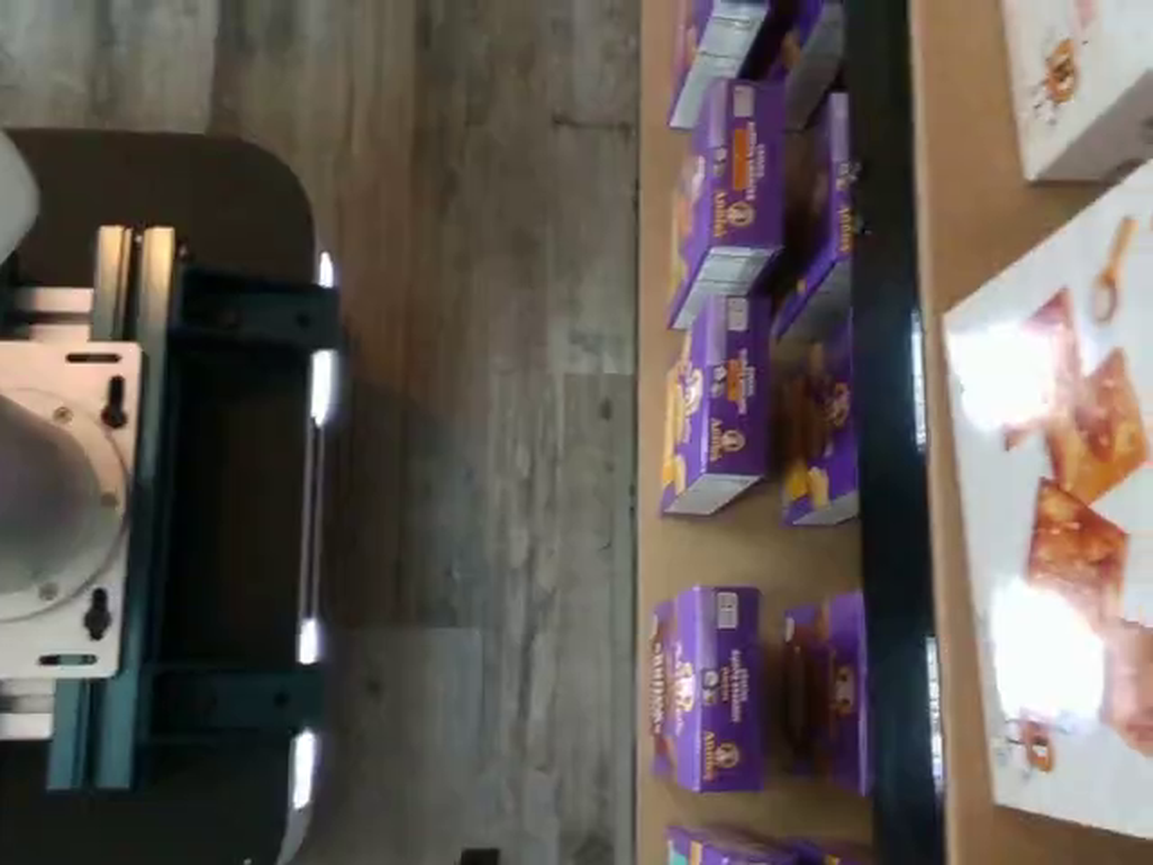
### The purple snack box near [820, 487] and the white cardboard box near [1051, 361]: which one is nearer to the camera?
The closer one is the white cardboard box.

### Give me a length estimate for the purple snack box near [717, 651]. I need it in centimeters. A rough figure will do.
Roughly 14 cm at its longest.

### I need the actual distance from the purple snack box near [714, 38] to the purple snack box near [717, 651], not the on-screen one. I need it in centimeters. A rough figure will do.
Straight line: 51 cm.

